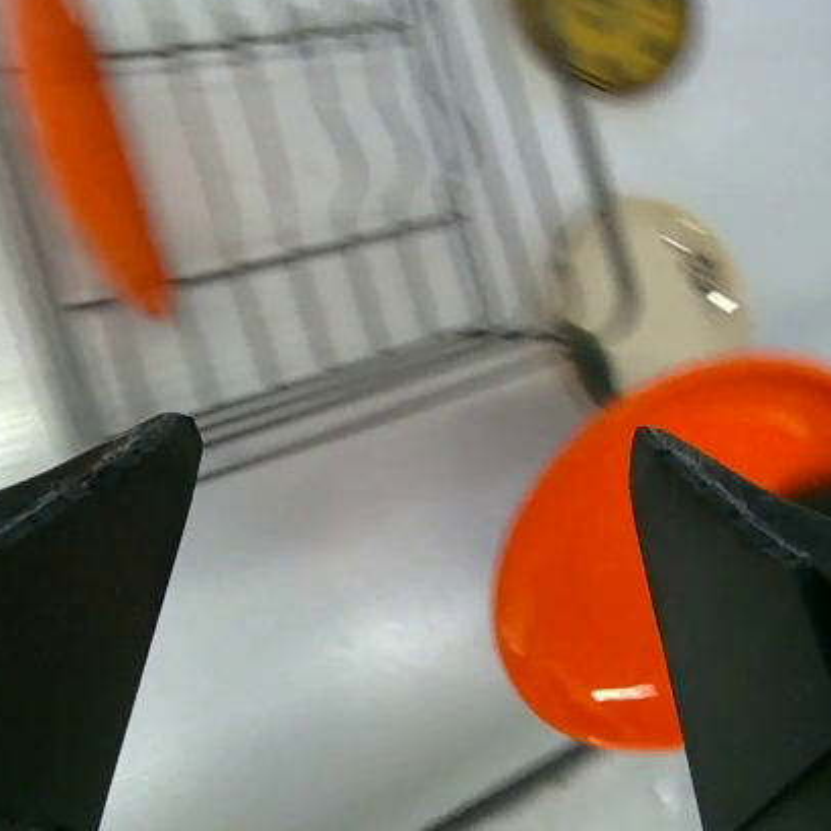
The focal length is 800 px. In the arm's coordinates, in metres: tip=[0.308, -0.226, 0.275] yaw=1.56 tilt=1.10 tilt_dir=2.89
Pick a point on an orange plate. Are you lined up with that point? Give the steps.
Orange plate: at (781, 419)
Going straight down, the gripper lands at: (194, 464)
Offset right in the image ≈ 0.158 m
Offset up in the image ≈ 0.015 m
Image right, in the arm's axes = (cos(yaw), sin(yaw)) = (cos(1.56), sin(1.56)) = (0.011, 1.000)
Image up, in the arm's axes = (-sin(yaw), cos(yaw)) = (-1.000, 0.011)
Move = offset right × image right + offset up × image up = 0.158 × (0.011, 1.000) + 0.015 × (-1.000, 0.011) = (-0.013, 0.158) m
New position = tip + move = (0.308, -0.226) + (-0.013, 0.158) = (0.295, -0.068) m
Length of the move = √((-0.013)² + 0.158²) = 0.159 m
Lined up (within 0.02 m)? 0.159 ≥ 0.02, so no
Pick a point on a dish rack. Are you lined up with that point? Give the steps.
Dish rack: at (366, 165)
Going straight down, the gripper lands at: (194, 464)
Offset right in the image ≈ 0.080 m
Offset up in the image ≈ 0.164 m
Image right, in the arm's axes = (cos(yaw), sin(yaw)) = (cos(1.56), sin(1.56)) = (0.011, 1.000)
Image up, in the arm's axes = (-sin(yaw), cos(yaw)) = (-1.000, 0.011)
Move = offset right × image right + offset up × image up = 0.080 × (0.011, 1.000) + 0.164 × (-1.000, 0.011) = (-0.163, 0.082) m
New position = tip + move = (0.308, -0.226) + (-0.163, 0.082) = (0.145, -0.144) m
Length of the move = √((-0.163)² + 0.082²) = 0.182 m
Lined up (within 0.02 m)? 0.182 ≥ 0.02, so no
